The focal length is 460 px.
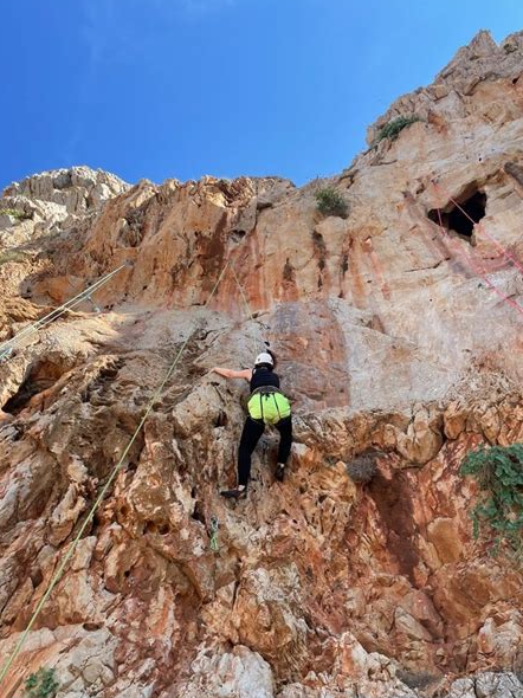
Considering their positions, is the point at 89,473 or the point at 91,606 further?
the point at 89,473

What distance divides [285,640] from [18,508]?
413 cm

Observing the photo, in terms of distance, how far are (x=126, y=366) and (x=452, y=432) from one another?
589cm

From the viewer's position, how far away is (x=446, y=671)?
5.26 m

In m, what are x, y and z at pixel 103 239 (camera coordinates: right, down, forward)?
(-5.37, -3.72, 15.64)

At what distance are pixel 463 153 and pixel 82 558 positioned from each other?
13773 millimetres

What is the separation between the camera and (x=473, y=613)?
5.67m

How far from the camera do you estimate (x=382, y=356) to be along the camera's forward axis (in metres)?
9.07

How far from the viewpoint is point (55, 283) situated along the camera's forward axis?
49.7ft

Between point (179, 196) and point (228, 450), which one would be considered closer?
point (228, 450)

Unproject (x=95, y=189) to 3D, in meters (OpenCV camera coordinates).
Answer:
(-11.56, -11.07, 31.96)

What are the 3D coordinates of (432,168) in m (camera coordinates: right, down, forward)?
(4.94, -5.22, 13.43)

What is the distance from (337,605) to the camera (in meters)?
5.97

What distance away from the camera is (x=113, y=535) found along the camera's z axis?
6090 millimetres

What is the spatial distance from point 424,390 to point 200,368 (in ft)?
13.4

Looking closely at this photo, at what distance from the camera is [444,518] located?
6.42 m

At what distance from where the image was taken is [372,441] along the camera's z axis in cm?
751

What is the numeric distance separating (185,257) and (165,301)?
1549 mm

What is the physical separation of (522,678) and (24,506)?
21.0 ft

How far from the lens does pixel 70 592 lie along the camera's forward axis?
5629mm

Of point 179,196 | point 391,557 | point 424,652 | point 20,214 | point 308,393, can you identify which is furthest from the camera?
point 20,214

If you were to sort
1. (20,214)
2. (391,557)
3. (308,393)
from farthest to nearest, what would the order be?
1. (20,214)
2. (308,393)
3. (391,557)
